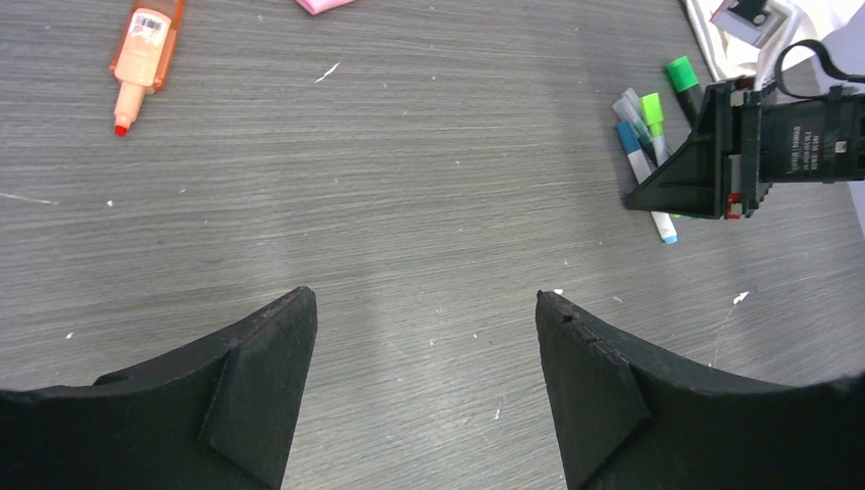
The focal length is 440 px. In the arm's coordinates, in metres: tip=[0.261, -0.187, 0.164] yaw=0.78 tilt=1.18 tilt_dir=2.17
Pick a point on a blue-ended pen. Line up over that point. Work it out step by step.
Blue-ended pen: pixel (638, 162)
Spot straight below the gripper: (333, 331)
Offset right in the image ~ 0.269 m
Offset up in the image ~ 0.163 m
Image right, in the arm's axes = (cos(yaw), sin(yaw)) = (cos(0.78), sin(0.78)) = (0.711, 0.703)
Image up, in the arm's axes = (-sin(yaw), cos(yaw)) = (-0.703, 0.711)
Move = offset right * image right + offset up * image up = 0.269 * (0.711, 0.703) + 0.163 * (-0.703, 0.711) = (0.077, 0.305) m
Goal = tip + move = (0.261, -0.187) + (0.077, 0.305) = (0.338, 0.118) m
Length of the move = sqrt(0.077**2 + 0.305**2) = 0.315 m
Lined up already (within 0.02 m)? 0.315 >= 0.02, so no
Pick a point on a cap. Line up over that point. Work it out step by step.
Cap: pixel (679, 68)
Spot straight below the gripper: (333, 331)
Offset right in the image ~ 0.333 m
Offset up in the image ~ 0.277 m
Image right, in the arm's axes = (cos(yaw), sin(yaw)) = (cos(0.78), sin(0.78)) = (0.711, 0.703)
Image up, in the arm's axes = (-sin(yaw), cos(yaw)) = (-0.703, 0.711)
Move = offset right * image right + offset up * image up = 0.333 * (0.711, 0.703) + 0.277 * (-0.703, 0.711) = (0.042, 0.431) m
Goal = tip + move = (0.261, -0.187) + (0.042, 0.431) = (0.303, 0.244) m
Length of the move = sqrt(0.042**2 + 0.431**2) = 0.433 m
Lined up already (within 0.02 m)? 0.433 >= 0.02, so no
